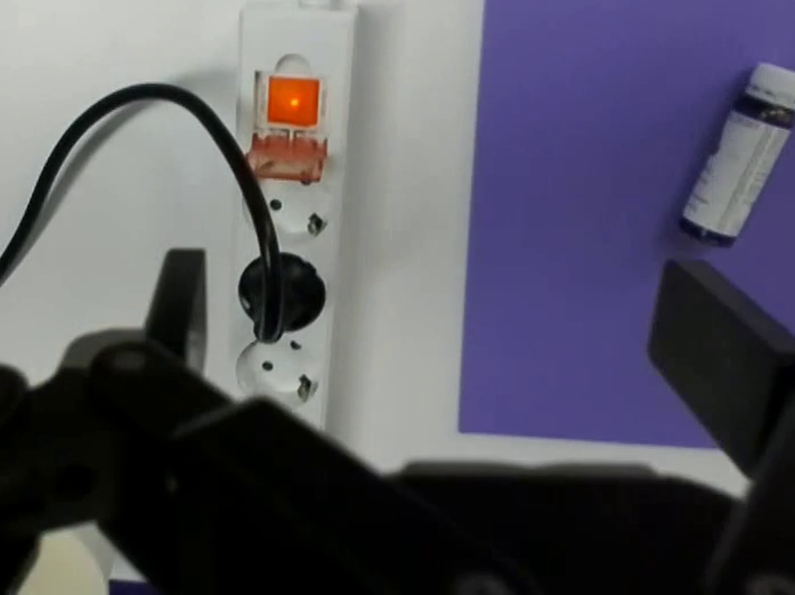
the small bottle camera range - 35.5 centimeters
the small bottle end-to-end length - 7.8 centimeters
